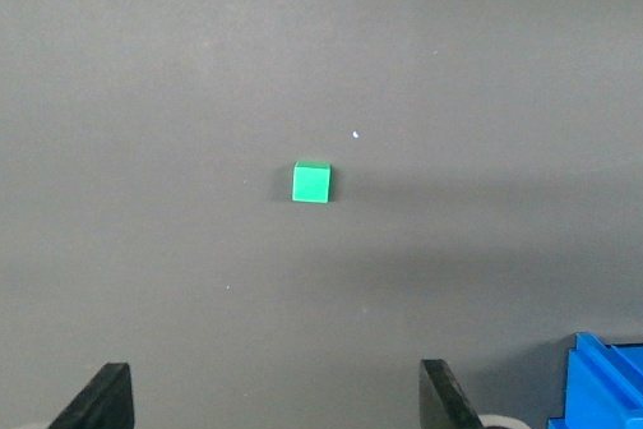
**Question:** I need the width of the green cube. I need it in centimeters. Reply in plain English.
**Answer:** The width across the green cube works out to 3.6 centimeters.

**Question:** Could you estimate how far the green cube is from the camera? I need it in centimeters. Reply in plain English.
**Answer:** The green cube is at a depth of 50.2 centimeters.

